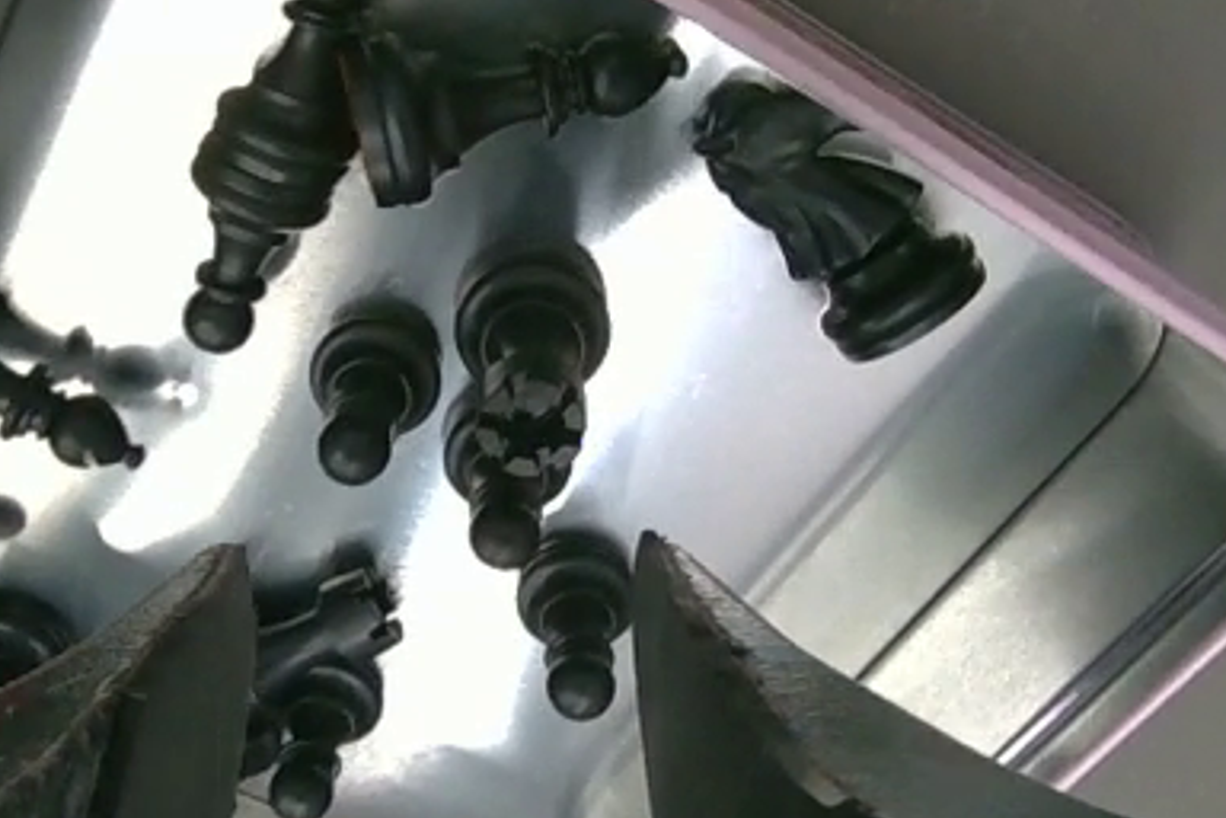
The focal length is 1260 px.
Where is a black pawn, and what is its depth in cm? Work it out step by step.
Pixel: (272, 154)
Endpoints: (215, 115), (344, 172)
Size in pixels = √((344 − 215)² + (172 − 115)²) = 141 px
Physical size ≈ 1.9 cm
Depth = focal length × physical size ÷ size in pixels = 1260 × 1.9 ÷ 141 = 17.0 cm
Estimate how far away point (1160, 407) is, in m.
0.195
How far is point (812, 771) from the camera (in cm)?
8.2
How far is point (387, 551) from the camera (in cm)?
22.4
